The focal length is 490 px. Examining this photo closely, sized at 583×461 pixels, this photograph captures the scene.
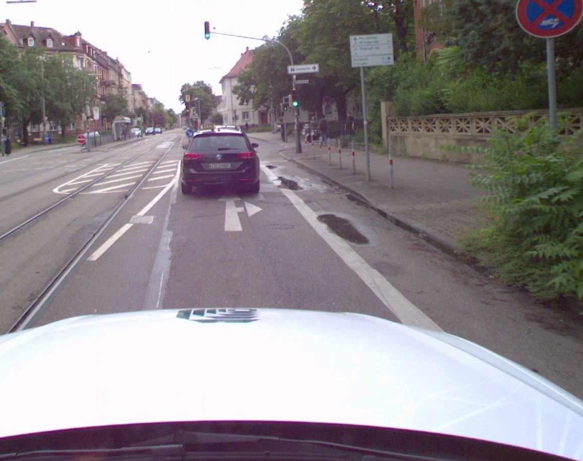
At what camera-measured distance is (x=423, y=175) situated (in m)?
12.6

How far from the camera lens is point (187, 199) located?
408 inches

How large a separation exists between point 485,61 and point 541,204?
8.12 meters

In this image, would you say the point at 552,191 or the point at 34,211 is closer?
the point at 552,191

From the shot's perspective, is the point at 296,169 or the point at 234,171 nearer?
the point at 234,171

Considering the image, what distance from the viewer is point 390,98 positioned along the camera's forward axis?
1959 cm

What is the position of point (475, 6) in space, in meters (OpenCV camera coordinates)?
(3.53, -4.28, 9.57)

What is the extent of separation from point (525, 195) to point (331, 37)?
27.4 metres

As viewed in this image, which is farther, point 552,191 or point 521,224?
point 521,224

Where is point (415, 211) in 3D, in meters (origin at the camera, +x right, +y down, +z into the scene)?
(2.02, -0.37, 8.90)

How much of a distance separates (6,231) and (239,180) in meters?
4.51

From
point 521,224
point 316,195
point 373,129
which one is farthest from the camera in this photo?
point 373,129

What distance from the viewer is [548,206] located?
15.5 feet

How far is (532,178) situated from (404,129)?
13308 mm

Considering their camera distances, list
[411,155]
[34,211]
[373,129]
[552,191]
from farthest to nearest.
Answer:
[373,129], [411,155], [34,211], [552,191]

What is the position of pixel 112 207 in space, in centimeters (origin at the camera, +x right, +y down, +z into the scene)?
(-346, -40, 917)

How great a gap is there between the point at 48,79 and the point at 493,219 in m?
61.3

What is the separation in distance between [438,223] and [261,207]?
10.9 ft

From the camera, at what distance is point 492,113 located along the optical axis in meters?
12.8

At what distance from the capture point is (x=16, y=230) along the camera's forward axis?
23.7 ft

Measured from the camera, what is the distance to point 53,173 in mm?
17188

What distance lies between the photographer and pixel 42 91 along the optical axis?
49.8 metres

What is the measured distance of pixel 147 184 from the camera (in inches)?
509
